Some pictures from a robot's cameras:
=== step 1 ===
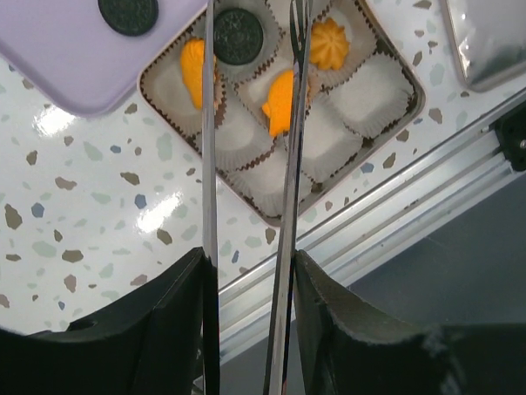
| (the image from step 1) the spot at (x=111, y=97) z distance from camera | 307 mm |
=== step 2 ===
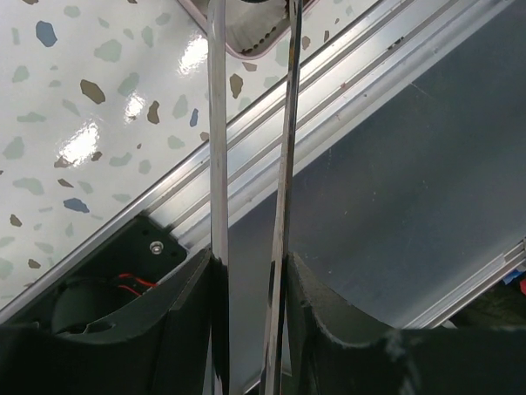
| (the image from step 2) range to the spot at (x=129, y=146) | 291 mm |
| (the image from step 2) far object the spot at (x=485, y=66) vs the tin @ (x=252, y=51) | the spot at (x=485, y=66) |
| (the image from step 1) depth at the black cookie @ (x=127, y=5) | 274 mm |
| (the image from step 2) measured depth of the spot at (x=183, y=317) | 81 mm |
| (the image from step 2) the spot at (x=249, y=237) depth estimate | 381 mm |
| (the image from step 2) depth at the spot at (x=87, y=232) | 318 mm |
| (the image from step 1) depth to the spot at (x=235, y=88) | 291 mm |
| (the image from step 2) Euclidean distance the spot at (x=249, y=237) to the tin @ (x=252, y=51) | 198 mm |
